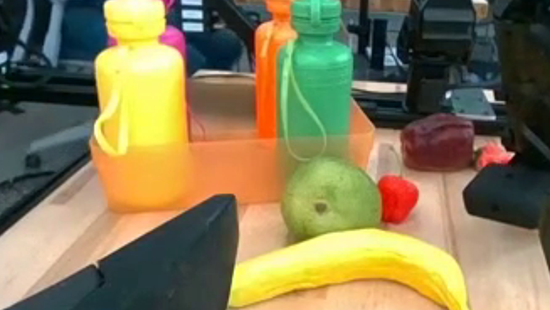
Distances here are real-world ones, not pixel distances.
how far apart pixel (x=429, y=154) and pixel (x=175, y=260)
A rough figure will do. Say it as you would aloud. fifty-one centimetres
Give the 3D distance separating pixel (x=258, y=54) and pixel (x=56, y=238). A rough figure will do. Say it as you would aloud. twenty-five centimetres
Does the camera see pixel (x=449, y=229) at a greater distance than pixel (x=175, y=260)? yes
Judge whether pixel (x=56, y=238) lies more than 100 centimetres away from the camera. no
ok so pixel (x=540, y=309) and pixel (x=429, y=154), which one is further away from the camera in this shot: pixel (x=429, y=154)
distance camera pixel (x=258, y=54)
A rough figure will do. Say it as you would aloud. fifty-seven centimetres
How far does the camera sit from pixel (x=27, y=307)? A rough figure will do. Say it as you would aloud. seven centimetres
